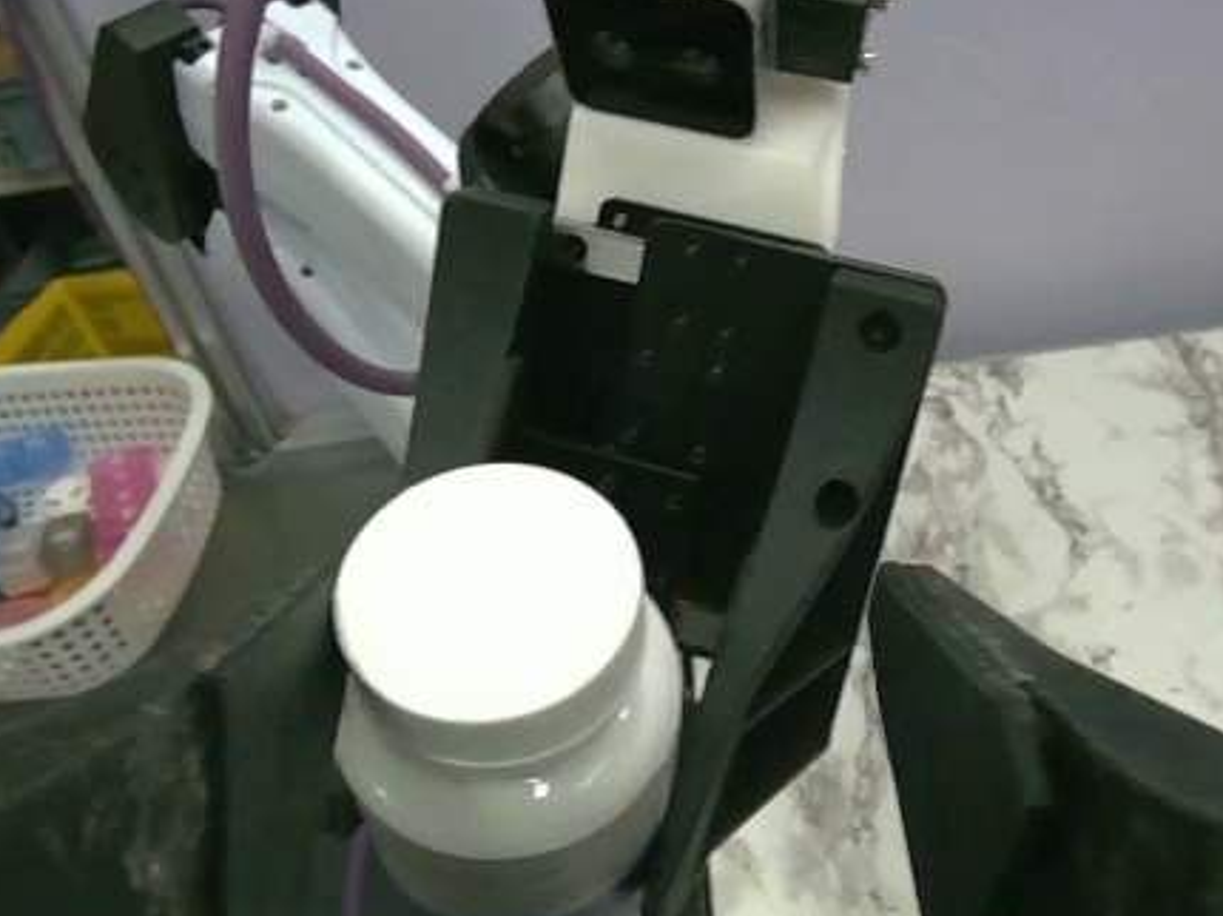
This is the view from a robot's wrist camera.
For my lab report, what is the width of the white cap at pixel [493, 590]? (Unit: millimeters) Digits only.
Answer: 38
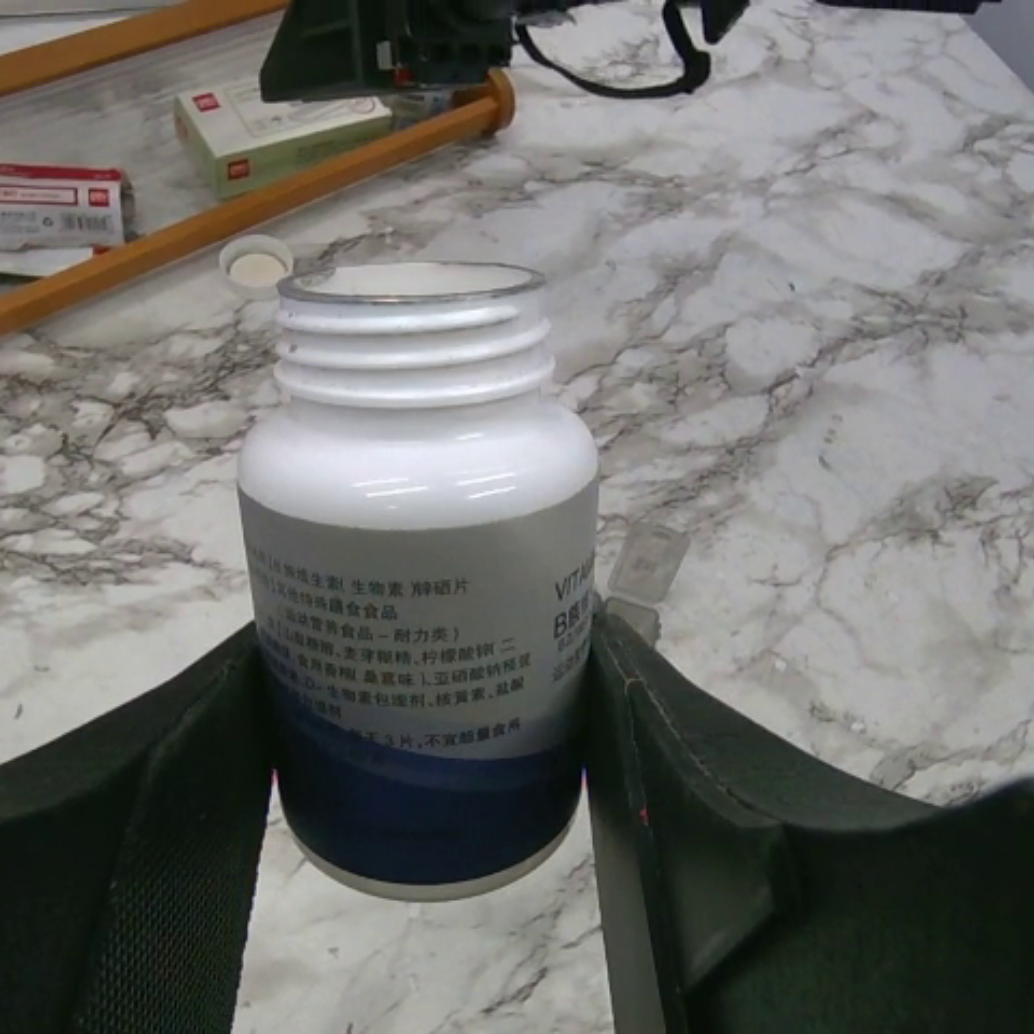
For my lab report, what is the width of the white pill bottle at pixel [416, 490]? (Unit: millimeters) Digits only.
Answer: 46
